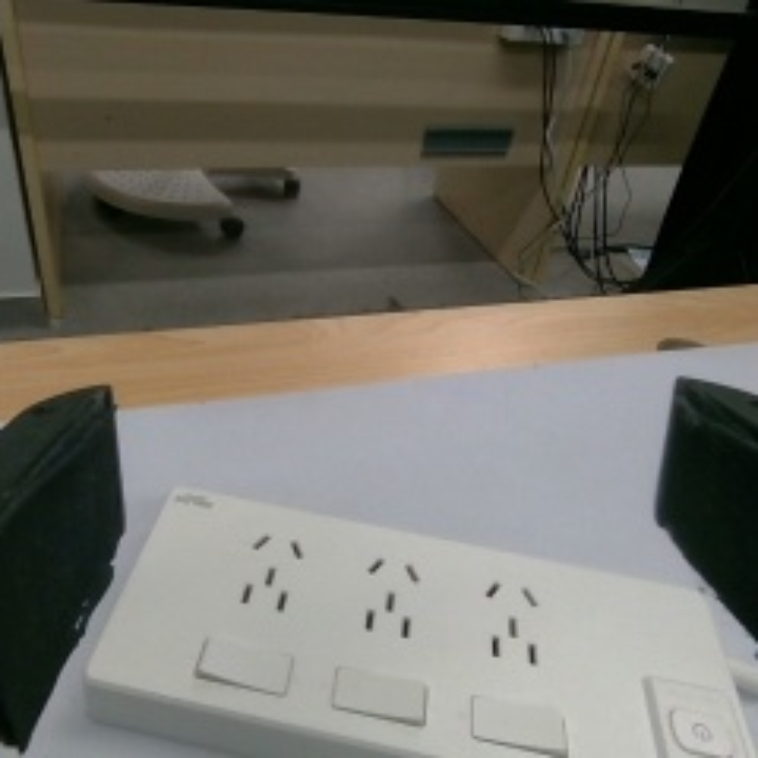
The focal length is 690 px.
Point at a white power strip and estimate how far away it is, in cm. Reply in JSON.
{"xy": [409, 642], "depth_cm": 23.3}
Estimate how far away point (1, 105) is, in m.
1.149
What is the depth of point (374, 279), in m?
1.729
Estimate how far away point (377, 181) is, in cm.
224.3
